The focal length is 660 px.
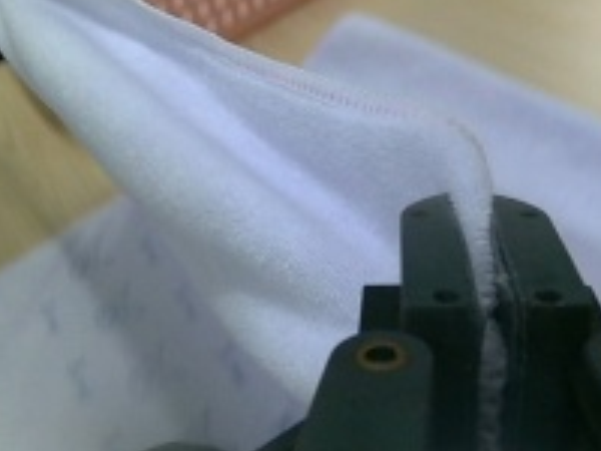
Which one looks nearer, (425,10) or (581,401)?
(581,401)

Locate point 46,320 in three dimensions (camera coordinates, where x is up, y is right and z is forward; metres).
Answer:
(-0.052, -0.137, 0.388)

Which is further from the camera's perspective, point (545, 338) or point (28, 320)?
point (28, 320)

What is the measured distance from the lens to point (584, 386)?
0.211ft

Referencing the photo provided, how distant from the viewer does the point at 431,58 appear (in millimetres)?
439

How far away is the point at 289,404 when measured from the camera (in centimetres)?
29.4

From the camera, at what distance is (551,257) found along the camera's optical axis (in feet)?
0.272

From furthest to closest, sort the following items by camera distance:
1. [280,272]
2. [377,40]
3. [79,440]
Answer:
[377,40] > [79,440] > [280,272]

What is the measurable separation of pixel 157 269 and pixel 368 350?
328 mm

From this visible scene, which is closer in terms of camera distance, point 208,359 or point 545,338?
point 545,338

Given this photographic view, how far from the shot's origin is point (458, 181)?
107mm

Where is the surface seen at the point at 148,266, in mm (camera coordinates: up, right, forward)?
(-23, -84, 392)

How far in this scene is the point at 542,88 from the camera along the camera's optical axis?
15.12 inches

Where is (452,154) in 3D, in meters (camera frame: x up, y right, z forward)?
(0.012, 0.026, 0.111)

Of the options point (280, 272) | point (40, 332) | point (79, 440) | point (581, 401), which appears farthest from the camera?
point (40, 332)

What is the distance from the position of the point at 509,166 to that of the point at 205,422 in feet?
0.663

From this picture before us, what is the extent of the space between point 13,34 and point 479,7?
321mm

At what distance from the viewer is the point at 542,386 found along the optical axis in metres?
0.073

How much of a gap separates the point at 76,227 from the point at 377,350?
39.9 cm

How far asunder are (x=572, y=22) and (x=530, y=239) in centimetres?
39.3

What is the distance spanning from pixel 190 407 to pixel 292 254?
19.3 centimetres

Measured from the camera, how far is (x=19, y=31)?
287 mm

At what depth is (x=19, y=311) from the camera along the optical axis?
401mm
